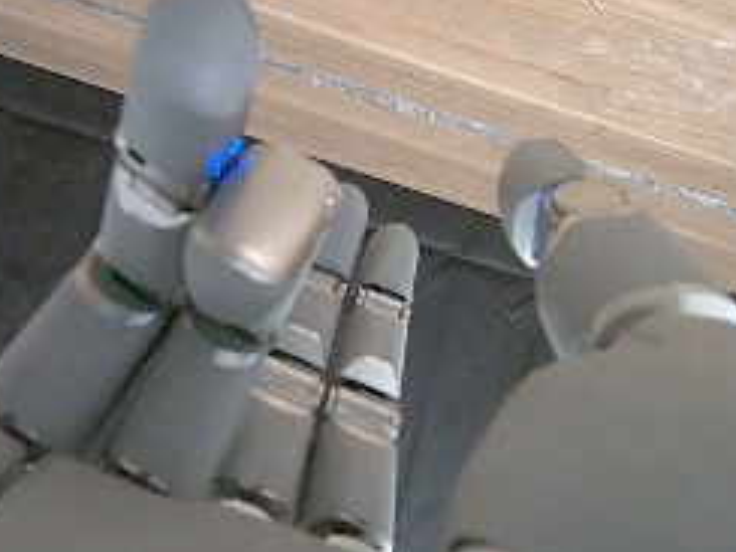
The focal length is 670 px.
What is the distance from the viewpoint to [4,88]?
0.695 metres

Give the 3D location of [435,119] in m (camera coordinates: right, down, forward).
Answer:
(0.044, -0.099, 0.488)

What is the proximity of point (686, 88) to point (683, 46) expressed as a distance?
39mm

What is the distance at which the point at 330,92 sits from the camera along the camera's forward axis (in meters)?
0.494

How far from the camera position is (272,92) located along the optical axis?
53.2cm

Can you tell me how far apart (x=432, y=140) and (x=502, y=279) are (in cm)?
24.6

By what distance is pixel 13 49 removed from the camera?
2.117 ft

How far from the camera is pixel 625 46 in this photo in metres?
0.321

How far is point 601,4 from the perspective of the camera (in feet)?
0.959

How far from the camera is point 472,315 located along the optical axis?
29.05 inches

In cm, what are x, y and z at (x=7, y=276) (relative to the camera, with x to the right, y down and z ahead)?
(-38.8, 0.1, 68.8)

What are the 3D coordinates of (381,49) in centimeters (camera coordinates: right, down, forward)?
(0.5, -11.7, 40.0)

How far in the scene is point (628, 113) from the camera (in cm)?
38.9

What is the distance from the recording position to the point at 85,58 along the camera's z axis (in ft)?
1.971
